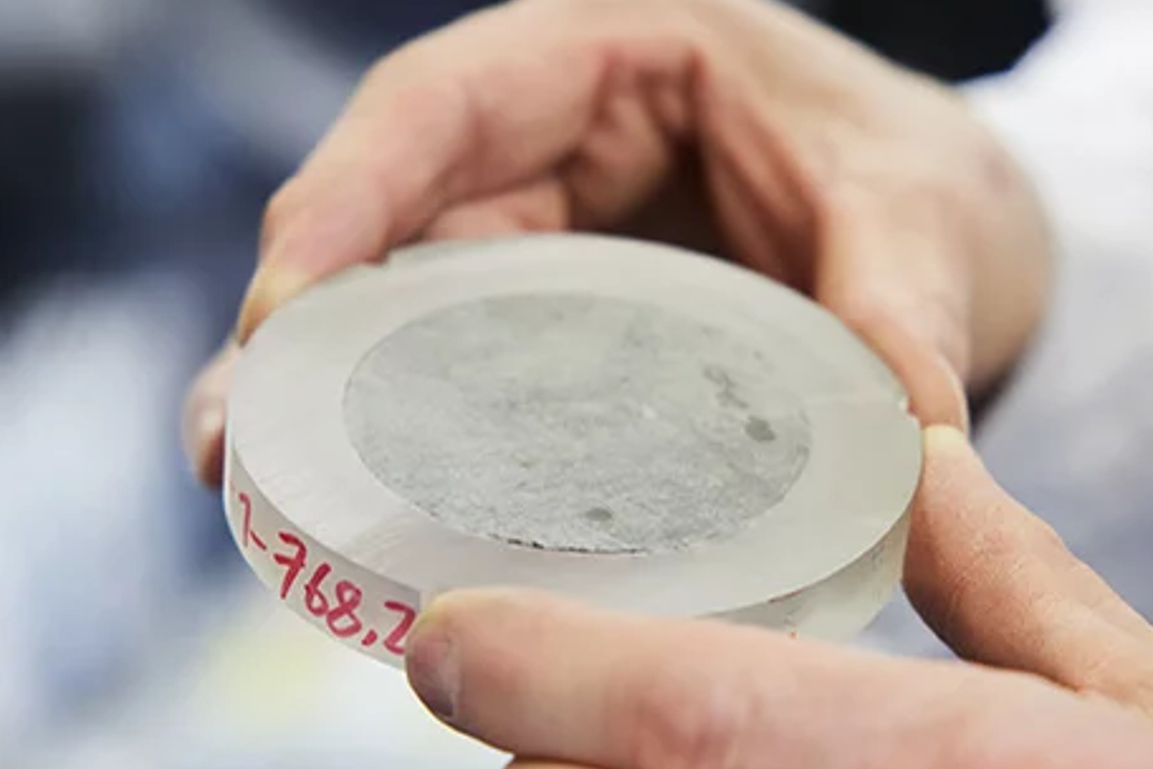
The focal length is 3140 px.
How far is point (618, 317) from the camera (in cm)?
45.7
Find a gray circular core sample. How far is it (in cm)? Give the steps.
Position in the image: (577, 426)
Opposite edges: (345, 400), (810, 446)
Span in pixels = sqrt((810 - 345)^2 + (446 - 400)^2) = 467 px
Physical span: about 6.4 cm
Distance from the camera = focal length * physical span / span in pixels = 3140 * 6.4 / 467 = 43.0 cm
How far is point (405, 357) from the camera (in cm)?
44.2
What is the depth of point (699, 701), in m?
0.37
